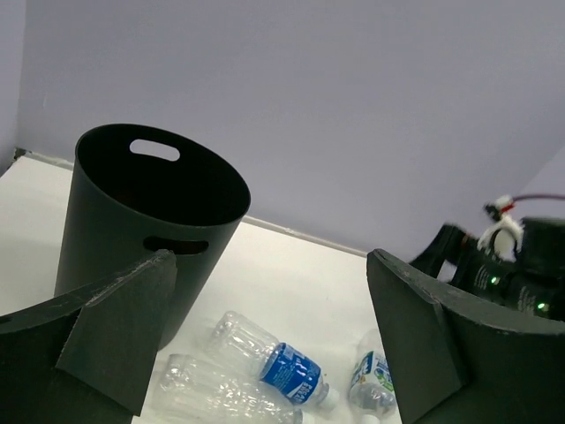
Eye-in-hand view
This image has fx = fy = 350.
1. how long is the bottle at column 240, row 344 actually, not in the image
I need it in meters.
0.211
